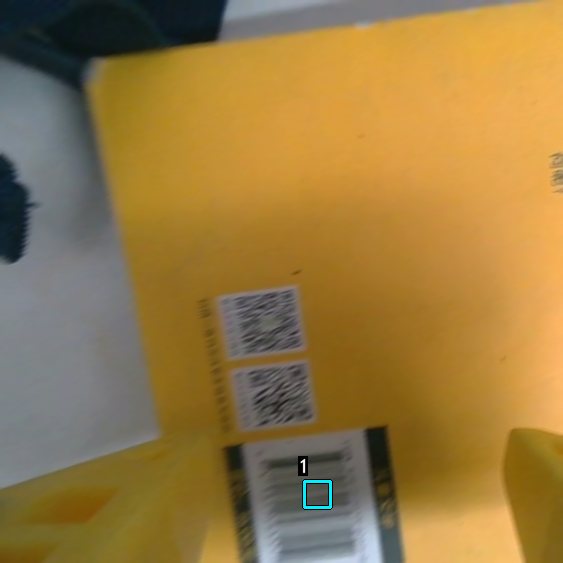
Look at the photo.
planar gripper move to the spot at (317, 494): 9 mm left, then 16 mm down
